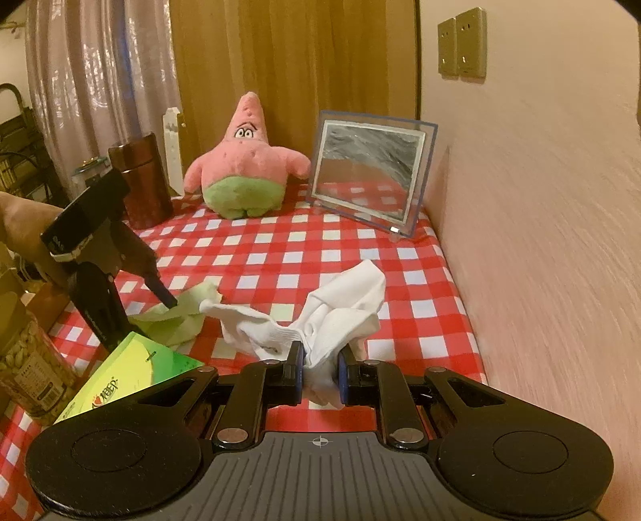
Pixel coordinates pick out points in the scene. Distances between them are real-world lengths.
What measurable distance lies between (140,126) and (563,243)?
6.064 ft

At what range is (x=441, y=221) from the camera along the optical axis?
0.43 m

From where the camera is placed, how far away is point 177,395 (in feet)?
0.24

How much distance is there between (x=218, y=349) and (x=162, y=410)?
25.6 centimetres

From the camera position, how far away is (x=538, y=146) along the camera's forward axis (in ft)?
0.52

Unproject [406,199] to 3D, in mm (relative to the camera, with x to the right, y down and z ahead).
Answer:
(127, -112, 412)

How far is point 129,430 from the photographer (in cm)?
5.0

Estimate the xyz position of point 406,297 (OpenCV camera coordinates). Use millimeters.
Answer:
(103, 24, 343)

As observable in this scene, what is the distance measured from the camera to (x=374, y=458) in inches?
1.97

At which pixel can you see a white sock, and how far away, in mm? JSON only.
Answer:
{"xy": [333, 320], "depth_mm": 129}

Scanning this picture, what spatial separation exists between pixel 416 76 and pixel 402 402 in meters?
0.60

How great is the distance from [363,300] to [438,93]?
422 mm

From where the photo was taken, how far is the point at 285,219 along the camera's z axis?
20.22 inches

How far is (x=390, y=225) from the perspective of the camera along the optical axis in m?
0.44

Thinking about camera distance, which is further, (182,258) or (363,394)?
(182,258)

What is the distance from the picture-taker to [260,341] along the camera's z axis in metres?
0.15

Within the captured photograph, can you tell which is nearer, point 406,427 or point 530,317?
point 406,427

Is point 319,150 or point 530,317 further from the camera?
point 319,150
